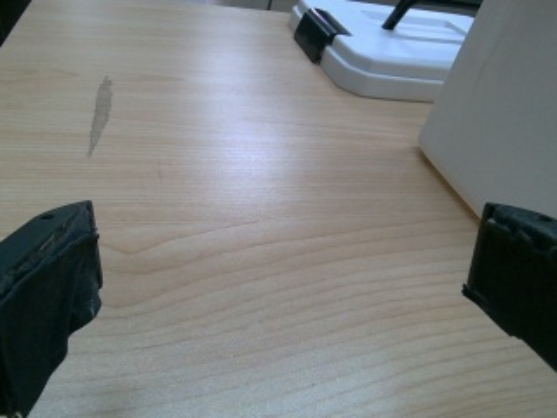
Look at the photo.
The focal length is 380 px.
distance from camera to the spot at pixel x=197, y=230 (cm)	15.7
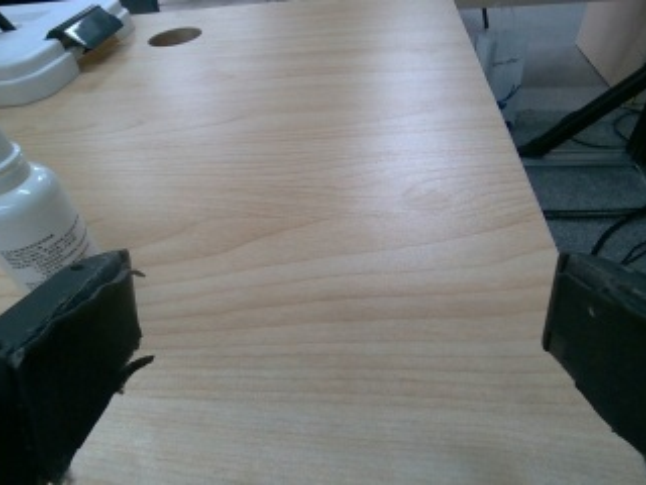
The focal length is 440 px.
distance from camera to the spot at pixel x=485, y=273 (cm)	16.1
